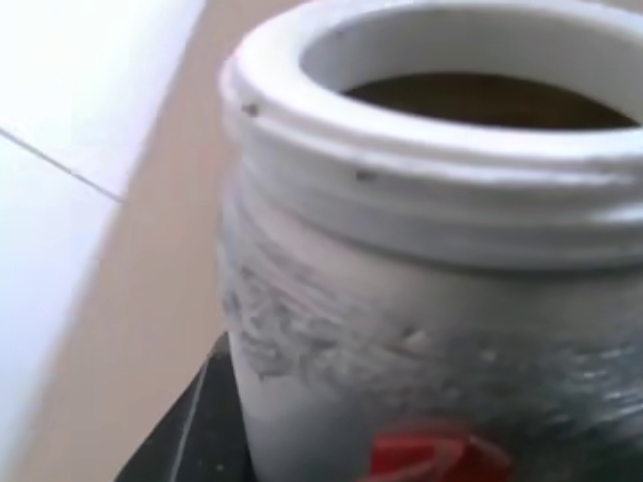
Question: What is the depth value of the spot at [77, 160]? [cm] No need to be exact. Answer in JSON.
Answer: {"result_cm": 69}

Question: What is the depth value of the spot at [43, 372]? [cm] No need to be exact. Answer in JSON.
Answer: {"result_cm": 57}

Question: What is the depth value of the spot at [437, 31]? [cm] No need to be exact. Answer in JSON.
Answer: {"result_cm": 6}

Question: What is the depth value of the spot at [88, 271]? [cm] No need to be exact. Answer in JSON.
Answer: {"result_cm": 63}

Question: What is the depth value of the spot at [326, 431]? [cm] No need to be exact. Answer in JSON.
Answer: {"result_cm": 6}

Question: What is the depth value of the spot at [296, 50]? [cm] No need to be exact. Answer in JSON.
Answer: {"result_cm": 6}

